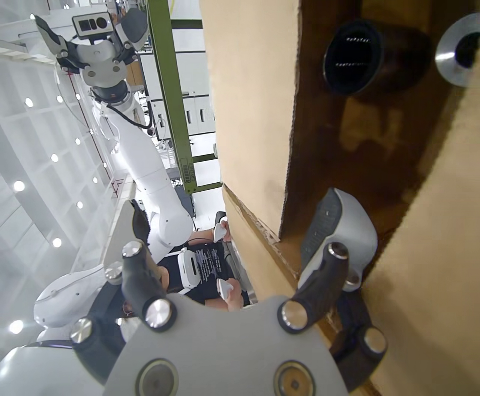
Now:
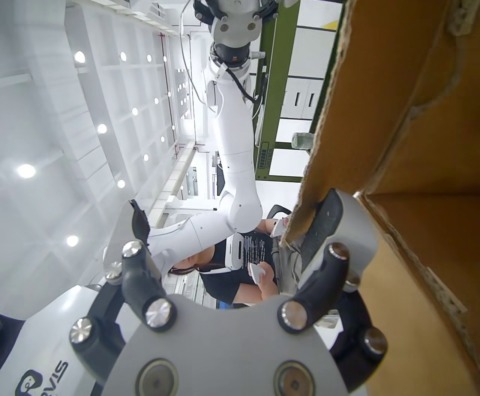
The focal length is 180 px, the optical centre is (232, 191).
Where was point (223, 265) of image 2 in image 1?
[182, 287]
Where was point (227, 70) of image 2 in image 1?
[108, 106]
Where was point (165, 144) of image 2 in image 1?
[100, 184]
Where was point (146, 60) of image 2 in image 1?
[56, 101]
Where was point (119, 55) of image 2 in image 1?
[24, 102]
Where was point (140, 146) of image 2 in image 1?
[69, 194]
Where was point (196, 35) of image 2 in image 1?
hidden
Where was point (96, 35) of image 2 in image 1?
out of view
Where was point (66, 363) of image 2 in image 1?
out of view
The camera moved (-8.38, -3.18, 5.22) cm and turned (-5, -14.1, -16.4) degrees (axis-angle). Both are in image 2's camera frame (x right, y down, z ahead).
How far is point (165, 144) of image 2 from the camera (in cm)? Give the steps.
Same point in image 1: (100, 184)
Lens distortion: small
Corrected for the turn = (100, 184) rotated by (5, 14.1, 16.4) degrees = (165, 143)
Parallax in y = 143 - 144 = -1 px, too small to triangulate
Depth ≈ 673.1 cm
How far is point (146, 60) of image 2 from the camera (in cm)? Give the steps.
Same point in image 1: (56, 101)
Lens distortion: too large to triangulate
Depth ≈ 518.1 cm
